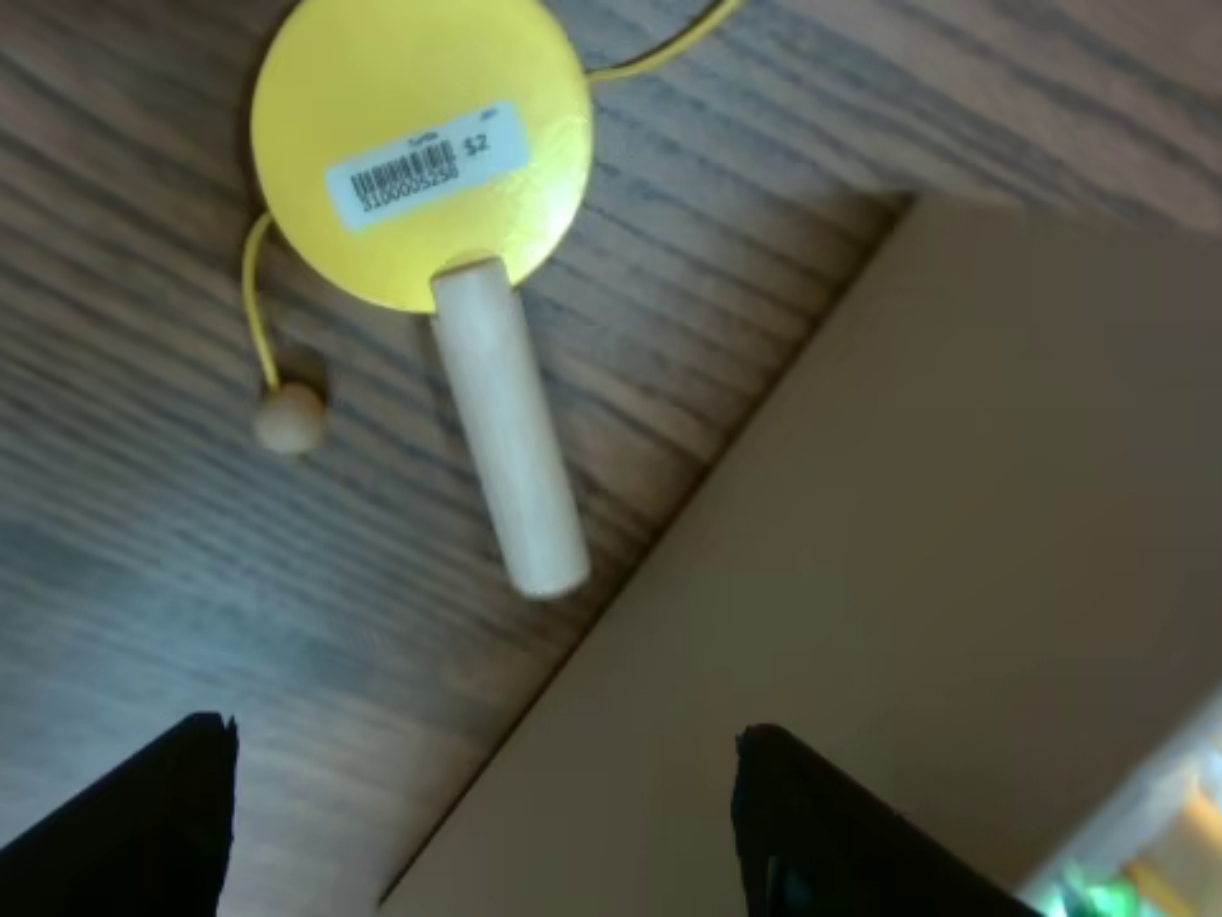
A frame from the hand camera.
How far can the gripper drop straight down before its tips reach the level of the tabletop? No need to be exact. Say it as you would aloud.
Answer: seven centimetres
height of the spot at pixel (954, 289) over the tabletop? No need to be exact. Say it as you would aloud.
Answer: two centimetres
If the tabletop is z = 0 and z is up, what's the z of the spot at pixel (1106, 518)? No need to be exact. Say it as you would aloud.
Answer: seven centimetres
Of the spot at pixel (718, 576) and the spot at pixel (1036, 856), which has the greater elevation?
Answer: the spot at pixel (1036, 856)
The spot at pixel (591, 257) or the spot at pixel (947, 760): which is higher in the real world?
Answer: the spot at pixel (947, 760)
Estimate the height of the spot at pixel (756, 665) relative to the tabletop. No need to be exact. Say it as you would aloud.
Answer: four centimetres
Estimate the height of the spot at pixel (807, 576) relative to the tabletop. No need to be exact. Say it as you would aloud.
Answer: four centimetres
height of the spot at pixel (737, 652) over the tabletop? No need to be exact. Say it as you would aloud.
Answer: four centimetres
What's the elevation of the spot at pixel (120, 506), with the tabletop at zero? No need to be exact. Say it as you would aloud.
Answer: zero centimetres
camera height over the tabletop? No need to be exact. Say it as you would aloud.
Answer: fourteen centimetres
